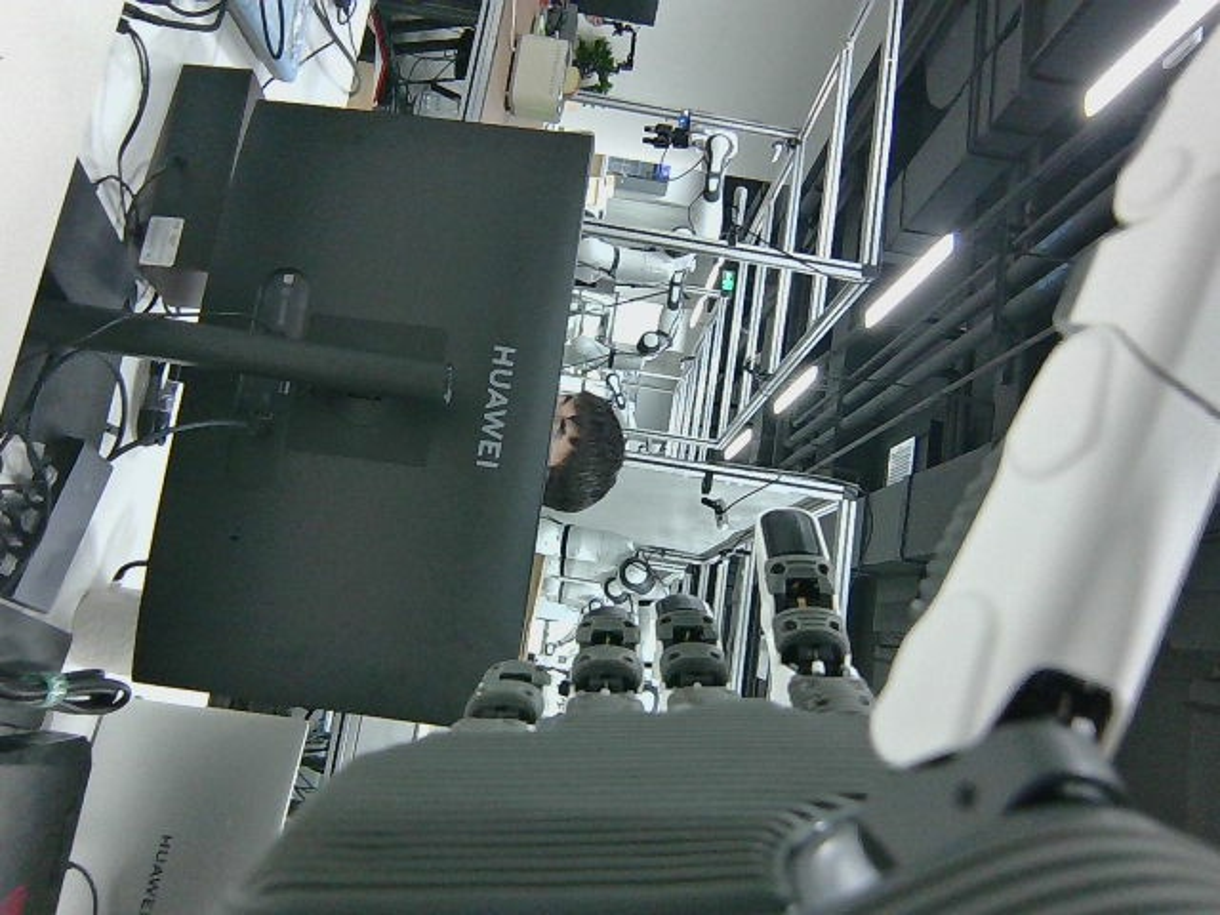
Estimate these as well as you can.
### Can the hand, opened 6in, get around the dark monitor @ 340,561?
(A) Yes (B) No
B

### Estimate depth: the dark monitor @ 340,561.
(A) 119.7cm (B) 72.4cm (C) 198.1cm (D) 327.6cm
B

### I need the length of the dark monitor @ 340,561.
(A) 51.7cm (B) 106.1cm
A

